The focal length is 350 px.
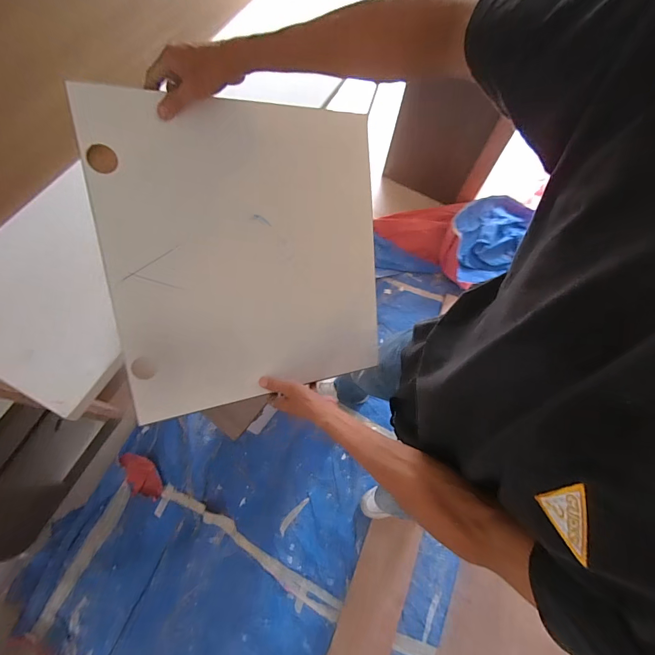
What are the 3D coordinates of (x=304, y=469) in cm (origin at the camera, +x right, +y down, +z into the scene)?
(-8.7, 52.7, 128.2)

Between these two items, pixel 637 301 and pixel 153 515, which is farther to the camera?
pixel 153 515

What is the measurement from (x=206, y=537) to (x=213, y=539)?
25 millimetres

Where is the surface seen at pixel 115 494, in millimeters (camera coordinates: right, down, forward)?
(-746, 588, 1218)

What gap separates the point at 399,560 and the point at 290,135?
4.306ft

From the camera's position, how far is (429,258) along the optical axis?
1637mm

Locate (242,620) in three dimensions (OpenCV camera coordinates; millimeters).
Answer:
(-272, 941, 1112)

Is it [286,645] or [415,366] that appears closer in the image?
[415,366]

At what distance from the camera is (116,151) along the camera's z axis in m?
0.45

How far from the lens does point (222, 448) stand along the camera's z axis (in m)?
1.29

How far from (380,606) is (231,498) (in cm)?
61.2

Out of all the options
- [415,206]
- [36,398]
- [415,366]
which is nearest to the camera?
[415,366]

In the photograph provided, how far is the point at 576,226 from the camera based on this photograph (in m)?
0.21

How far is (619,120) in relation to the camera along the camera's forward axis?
185mm

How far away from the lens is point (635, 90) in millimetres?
174

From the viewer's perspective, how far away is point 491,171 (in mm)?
1519

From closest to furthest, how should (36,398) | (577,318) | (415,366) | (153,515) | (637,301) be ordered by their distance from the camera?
(637,301) < (577,318) < (415,366) < (36,398) < (153,515)

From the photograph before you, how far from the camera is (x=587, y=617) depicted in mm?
206

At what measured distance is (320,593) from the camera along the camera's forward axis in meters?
1.15

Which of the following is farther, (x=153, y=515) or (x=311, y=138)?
(x=153, y=515)

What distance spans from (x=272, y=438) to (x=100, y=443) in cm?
61.0

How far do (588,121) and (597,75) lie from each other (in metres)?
0.02

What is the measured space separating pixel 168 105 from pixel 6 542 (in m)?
1.40
